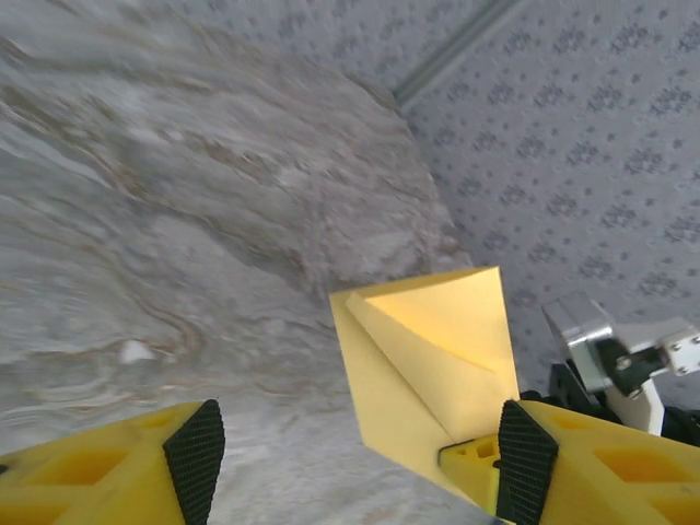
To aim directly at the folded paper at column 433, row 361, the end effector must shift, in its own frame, down.
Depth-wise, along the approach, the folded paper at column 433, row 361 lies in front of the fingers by 11.6 centimetres.
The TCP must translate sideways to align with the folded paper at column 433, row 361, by 3.9 centimetres to the right.
